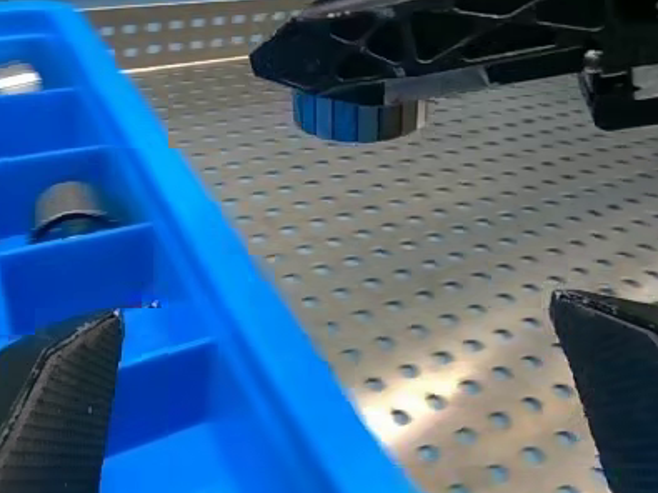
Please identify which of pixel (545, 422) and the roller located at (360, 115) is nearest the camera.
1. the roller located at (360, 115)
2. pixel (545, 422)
1
